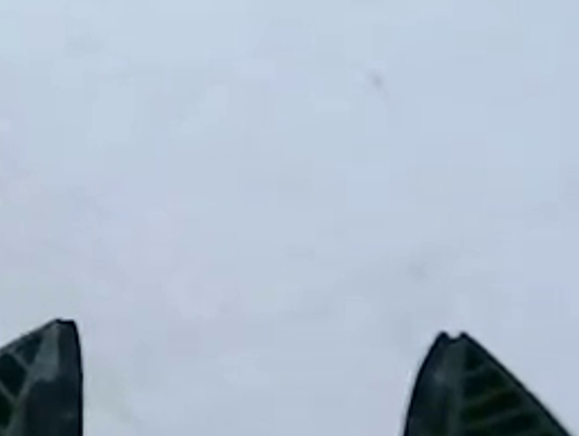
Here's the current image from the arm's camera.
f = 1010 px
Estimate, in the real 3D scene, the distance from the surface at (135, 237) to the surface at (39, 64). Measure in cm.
8.5 cm.

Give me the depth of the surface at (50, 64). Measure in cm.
36.2 cm.

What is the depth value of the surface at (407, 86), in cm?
36.7 cm.

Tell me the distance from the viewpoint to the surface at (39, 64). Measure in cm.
36.1 cm.

